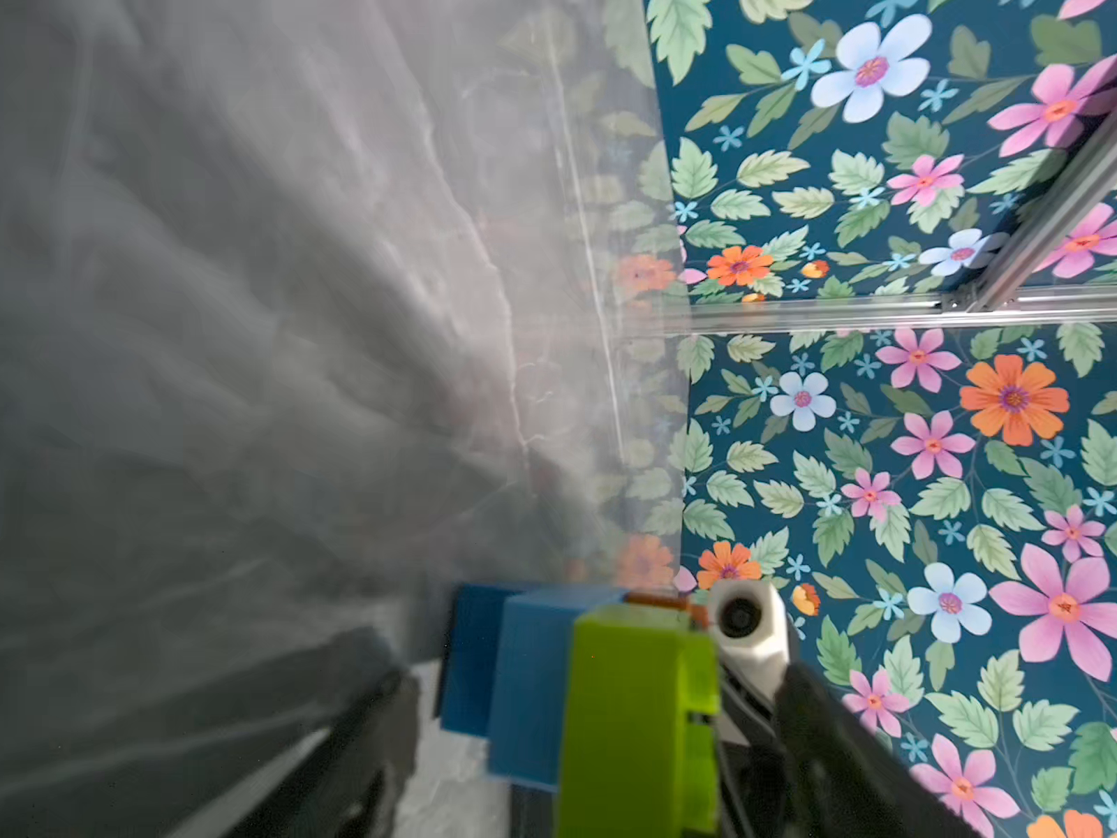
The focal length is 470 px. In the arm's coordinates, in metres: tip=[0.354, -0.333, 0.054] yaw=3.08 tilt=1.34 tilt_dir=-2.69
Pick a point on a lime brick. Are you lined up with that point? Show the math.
Lime brick: at (634, 718)
Spot straight below the gripper: (475, 669)
Error right in the picture: about -0.025 m, ignoring height (the point only appears right of the landing spot because of the viewpoint)
Error up in the picture: about 0.009 m, ignoring height (the point only appears below the landing spot because of the viewpoint)
Picture right, in the arm's axes = (cos(yaw), sin(yaw)) = (cos(3.08), sin(3.08)) = (-0.998, 0.062)
Picture up, in the arm's axes = (-sin(yaw), cos(yaw)) = (-0.062, -0.998)
Move = error right * picture right + error up * picture up = -0.025 * (-0.998, 0.062) + 0.009 * (-0.062, -0.998) = (0.024, -0.011) m
New position = tip + move = (0.354, -0.333) + (0.024, -0.011) = (0.378, -0.344) m
Distance to move = sqrt(0.024^2 + (-0.011)^2) = 0.026 m
Lined up (within 0.02 m)? 0.026 >= 0.02, so no
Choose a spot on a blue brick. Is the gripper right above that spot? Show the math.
Blue brick: at (532, 688)
Spot straight below the gripper: (475, 669)
Error right in the picture: about -0.007 m, ignoring height (the point only appears right of the landing spot because of the viewpoint)
Error up in the picture: about 0.002 m
Picture right, in the arm's axes = (cos(yaw), sin(yaw)) = (cos(3.08), sin(3.08)) = (-0.998, 0.062)
Picture up, in the arm's axes = (-sin(yaw), cos(yaw)) = (-0.062, -0.998)
Move = error right * picture right + error up * picture up = -0.007 * (-0.998, 0.062) + 0.002 * (-0.062, -0.998) = (0.007, -0.002) m
New position = tip + move = (0.354, -0.333) + (0.007, -0.002) = (0.361, -0.335) m
Distance to move = sqrt(0.007^2 + (-0.002)^2) = 0.007 m
Lined up (within 0.02 m)? 0.007 < 0.02, so yes
